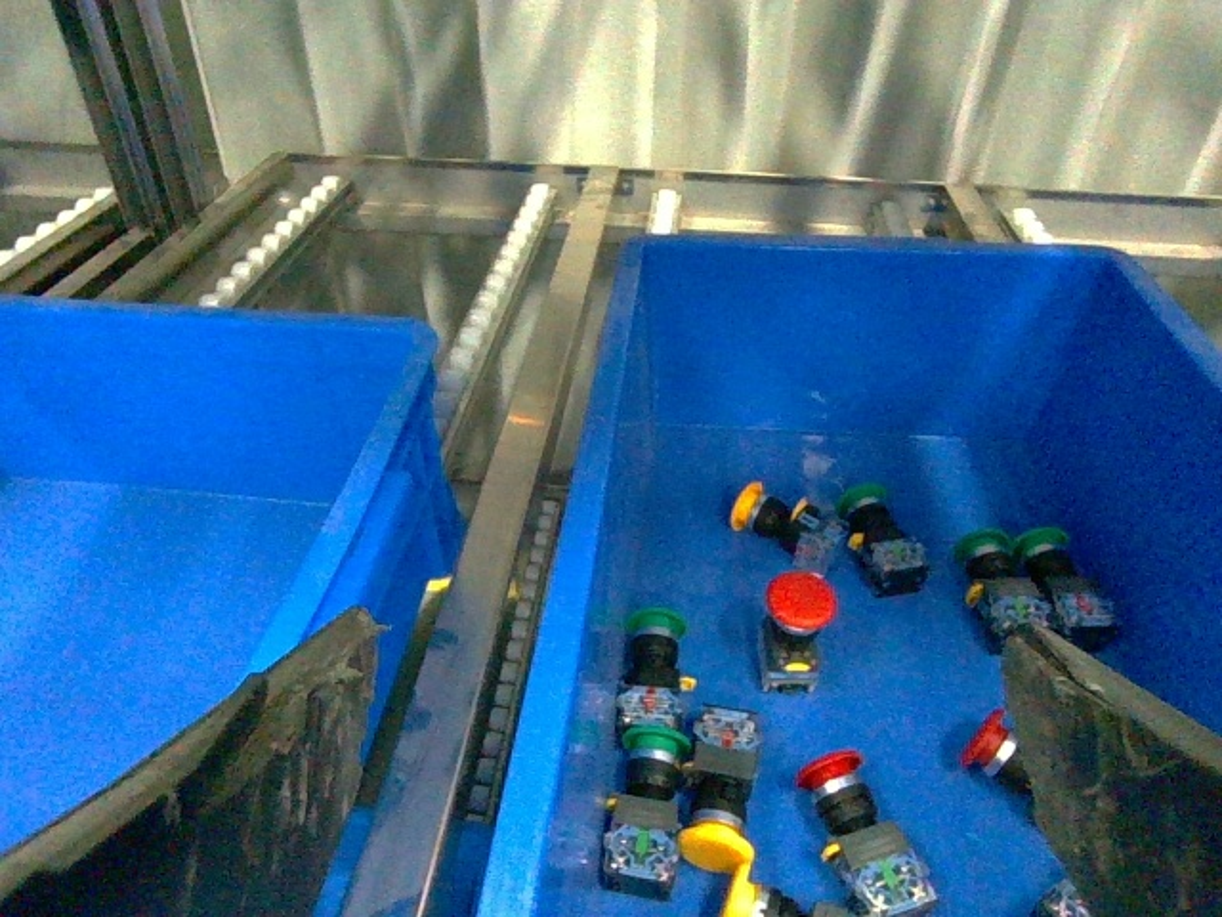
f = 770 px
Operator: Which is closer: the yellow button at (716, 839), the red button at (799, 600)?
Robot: Going with the yellow button.
